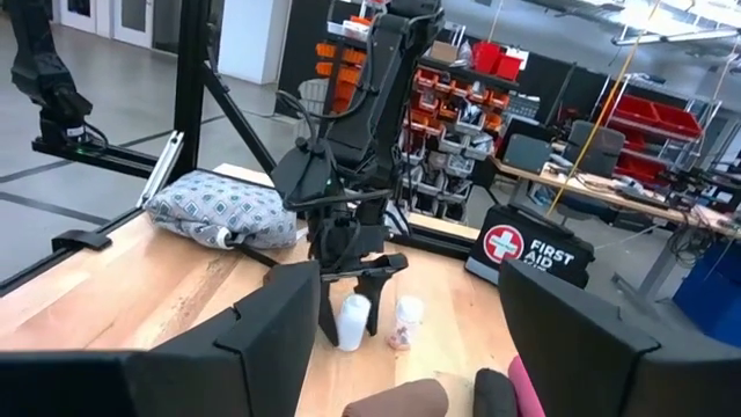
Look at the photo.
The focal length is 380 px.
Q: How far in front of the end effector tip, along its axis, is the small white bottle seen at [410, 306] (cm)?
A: It's 29.5cm.
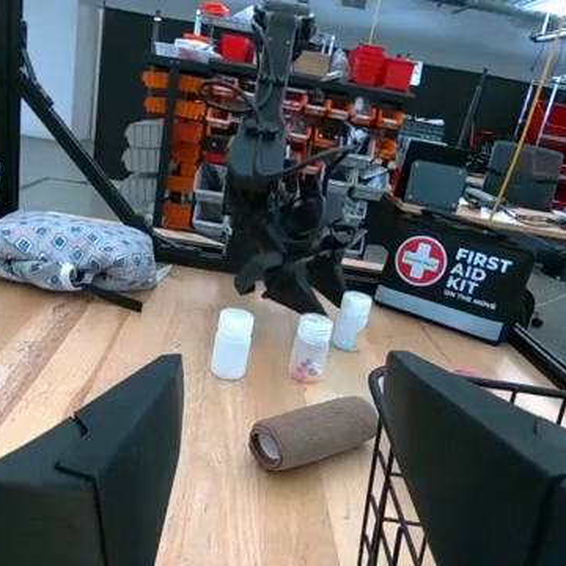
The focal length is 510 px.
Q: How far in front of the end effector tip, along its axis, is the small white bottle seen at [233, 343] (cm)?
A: It's 31.9cm.
